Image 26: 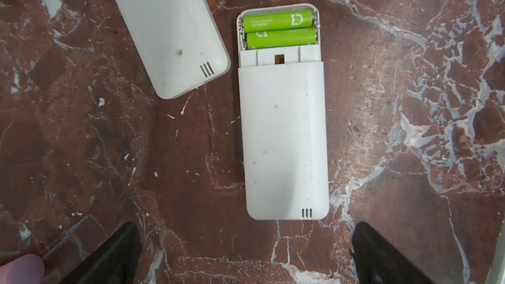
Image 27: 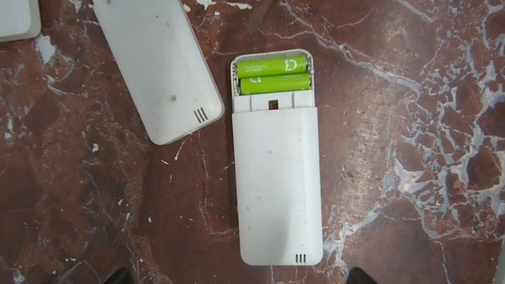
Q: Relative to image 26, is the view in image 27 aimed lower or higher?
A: Higher.
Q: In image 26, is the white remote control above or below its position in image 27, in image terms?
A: Above.
